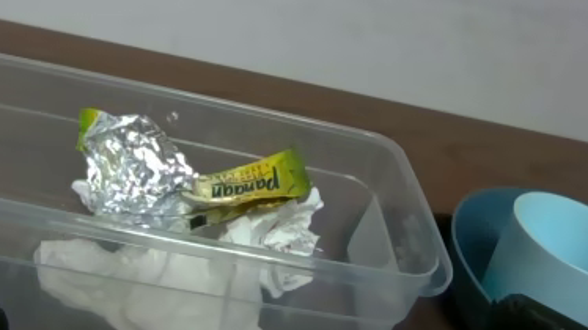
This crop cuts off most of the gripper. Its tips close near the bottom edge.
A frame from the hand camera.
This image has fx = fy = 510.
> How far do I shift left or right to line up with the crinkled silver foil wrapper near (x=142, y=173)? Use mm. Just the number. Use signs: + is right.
-62
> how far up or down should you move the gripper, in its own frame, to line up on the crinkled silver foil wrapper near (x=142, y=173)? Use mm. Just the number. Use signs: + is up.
-78
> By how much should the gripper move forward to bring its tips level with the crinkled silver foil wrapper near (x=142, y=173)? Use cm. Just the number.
19.9
